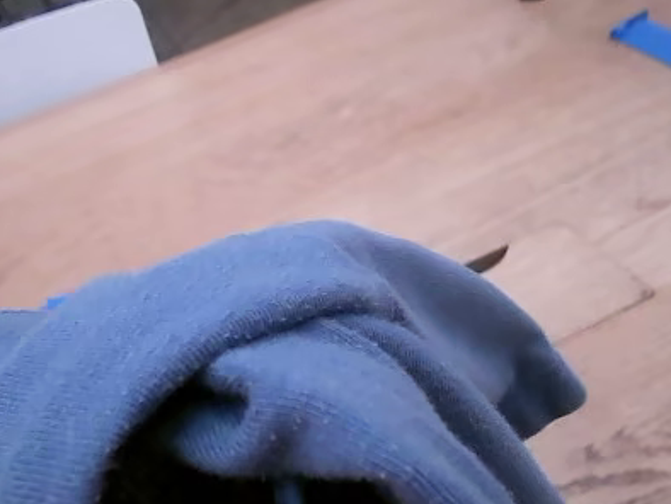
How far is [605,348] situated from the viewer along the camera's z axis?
0.399m

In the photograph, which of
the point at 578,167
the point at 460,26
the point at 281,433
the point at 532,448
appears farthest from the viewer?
the point at 460,26

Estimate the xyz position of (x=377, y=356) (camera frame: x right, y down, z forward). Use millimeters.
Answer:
(6, 16, 92)

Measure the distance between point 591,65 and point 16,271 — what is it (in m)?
0.605

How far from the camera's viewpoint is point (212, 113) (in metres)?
0.678

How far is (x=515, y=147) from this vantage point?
1.823 feet

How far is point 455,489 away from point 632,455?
0.317m

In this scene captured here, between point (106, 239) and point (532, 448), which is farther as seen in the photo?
point (106, 239)

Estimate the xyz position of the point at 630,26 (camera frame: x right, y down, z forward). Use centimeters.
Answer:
(30.4, -23.5, 66.4)

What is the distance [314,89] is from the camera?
68.0 cm

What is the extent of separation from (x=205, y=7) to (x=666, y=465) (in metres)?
3.017

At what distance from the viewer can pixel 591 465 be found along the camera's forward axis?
346 mm

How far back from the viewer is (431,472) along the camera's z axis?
0.078 m

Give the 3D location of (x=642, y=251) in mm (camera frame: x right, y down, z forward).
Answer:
(216, 0, 453)

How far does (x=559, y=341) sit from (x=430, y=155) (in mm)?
224

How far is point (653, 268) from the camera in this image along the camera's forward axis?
1.447ft

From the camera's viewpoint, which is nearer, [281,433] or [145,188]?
[281,433]

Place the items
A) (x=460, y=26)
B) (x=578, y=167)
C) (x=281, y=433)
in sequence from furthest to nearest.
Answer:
(x=460, y=26)
(x=578, y=167)
(x=281, y=433)

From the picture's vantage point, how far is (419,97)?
0.632 m

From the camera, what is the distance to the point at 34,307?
1.602ft

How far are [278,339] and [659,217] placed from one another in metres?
0.458

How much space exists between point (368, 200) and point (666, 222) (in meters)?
0.221

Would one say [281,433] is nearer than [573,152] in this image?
Yes
